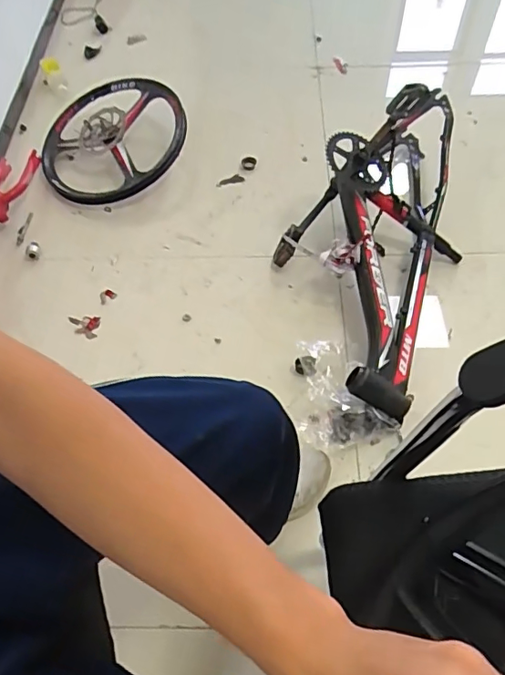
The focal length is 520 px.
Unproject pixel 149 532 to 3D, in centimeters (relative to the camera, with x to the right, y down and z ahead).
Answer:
(-5.6, 10.7, 28.2)

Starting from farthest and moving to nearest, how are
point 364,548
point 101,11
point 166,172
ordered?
point 101,11
point 166,172
point 364,548

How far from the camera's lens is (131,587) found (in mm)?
863

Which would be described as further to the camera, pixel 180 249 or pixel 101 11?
pixel 101 11

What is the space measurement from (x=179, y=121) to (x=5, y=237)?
0.556 metres

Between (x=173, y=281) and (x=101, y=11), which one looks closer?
(x=173, y=281)

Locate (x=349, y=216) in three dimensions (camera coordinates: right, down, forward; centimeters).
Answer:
(23.0, -28.5, 123.5)

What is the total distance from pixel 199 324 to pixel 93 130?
686 mm

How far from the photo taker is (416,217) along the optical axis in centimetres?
125.3

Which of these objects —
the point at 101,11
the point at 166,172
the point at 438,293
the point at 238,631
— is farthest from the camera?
the point at 101,11

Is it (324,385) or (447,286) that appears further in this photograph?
(447,286)

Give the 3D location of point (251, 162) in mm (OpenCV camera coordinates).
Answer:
(-4, -490, 1470)

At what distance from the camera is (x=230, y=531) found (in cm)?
29.3

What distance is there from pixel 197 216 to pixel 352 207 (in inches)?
16.85

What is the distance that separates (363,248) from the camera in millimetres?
1113

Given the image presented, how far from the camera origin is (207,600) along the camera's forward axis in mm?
274

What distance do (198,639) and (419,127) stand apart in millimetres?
1336

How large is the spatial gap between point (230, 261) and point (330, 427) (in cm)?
48.6

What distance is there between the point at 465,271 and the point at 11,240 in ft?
3.728

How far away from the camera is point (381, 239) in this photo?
135.0 centimetres

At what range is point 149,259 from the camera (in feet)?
4.189

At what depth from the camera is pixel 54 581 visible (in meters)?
0.395

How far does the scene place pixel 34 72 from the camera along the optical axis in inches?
66.18
